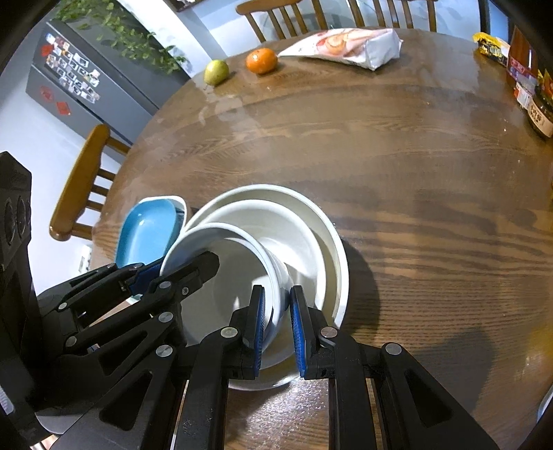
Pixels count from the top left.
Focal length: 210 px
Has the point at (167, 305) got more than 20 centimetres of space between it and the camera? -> no
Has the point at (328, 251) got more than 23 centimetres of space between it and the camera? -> no
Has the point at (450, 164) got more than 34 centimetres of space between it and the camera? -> no
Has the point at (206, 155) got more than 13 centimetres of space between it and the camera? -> yes
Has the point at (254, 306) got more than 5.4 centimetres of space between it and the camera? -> yes
